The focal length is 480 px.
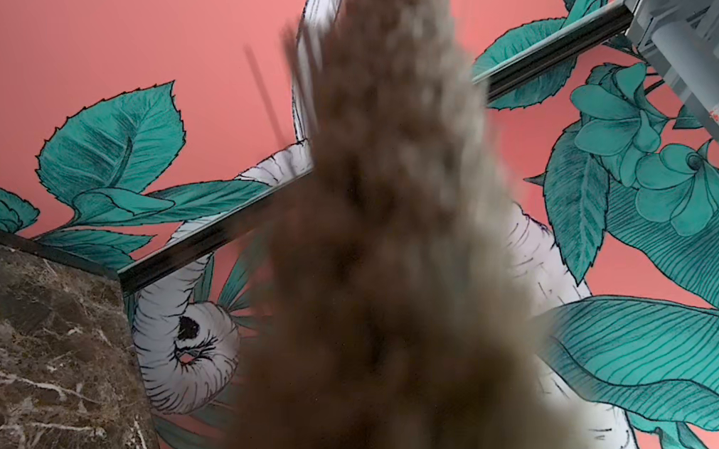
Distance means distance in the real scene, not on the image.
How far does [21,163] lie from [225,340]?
36.8cm

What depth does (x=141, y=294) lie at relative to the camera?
0.85 metres

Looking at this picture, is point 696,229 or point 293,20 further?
point 696,229

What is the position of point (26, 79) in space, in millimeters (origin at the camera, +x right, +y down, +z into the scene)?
(-323, -132, 496)

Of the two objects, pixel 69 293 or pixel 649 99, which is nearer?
pixel 69 293

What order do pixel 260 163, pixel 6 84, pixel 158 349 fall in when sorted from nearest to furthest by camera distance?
1. pixel 6 84
2. pixel 260 163
3. pixel 158 349

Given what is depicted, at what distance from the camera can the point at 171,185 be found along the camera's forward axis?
0.72 m

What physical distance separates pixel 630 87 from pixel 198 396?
0.86 m

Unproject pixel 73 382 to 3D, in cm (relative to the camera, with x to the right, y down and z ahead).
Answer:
(-33.7, 17.6, 59.9)

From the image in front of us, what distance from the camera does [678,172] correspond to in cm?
72.3

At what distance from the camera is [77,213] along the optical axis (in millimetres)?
674

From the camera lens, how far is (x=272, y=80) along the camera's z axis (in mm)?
637

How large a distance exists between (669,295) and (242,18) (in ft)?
2.21

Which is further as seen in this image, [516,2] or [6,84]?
[516,2]

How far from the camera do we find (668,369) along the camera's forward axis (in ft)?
2.09

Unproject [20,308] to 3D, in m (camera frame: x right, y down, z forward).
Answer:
(-0.383, 0.090, 0.579)

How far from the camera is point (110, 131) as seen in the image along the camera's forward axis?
23.17 inches

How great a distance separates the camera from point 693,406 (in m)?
0.62

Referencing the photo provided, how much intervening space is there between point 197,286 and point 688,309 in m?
0.77

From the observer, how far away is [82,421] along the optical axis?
585 millimetres

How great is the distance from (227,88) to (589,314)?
23.03 inches

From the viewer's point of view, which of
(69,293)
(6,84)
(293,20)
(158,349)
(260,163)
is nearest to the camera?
(6,84)

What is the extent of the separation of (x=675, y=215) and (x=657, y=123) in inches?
6.09
